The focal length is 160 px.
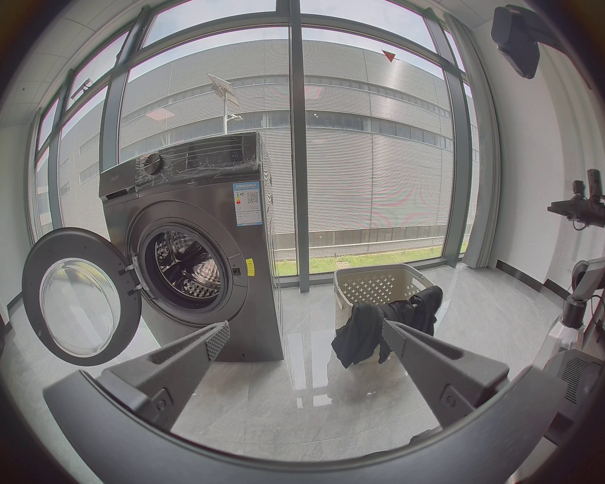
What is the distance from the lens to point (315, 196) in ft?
3.54

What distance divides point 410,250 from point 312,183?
1.08m

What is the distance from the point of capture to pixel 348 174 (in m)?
1.05

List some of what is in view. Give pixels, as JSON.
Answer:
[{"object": "drum", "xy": [182, 268]}]

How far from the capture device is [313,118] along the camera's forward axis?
2.971ft

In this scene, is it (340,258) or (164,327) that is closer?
(164,327)

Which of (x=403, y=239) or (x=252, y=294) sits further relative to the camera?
(x=403, y=239)

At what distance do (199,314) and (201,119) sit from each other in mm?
1152

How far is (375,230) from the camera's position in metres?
1.22

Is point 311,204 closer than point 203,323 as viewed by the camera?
No

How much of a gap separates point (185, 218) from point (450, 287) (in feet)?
5.49

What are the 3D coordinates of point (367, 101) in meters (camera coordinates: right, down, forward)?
(0.455, -0.984, 0.889)

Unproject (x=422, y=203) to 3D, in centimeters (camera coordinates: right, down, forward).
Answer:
(102.1, -31.9, 120.0)

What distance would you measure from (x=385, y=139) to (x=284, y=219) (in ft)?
3.07

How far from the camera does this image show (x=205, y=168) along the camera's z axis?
1.149 ft

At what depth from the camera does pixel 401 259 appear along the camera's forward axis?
4.421ft

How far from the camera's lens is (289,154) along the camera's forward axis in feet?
3.05

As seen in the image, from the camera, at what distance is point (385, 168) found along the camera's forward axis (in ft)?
3.49
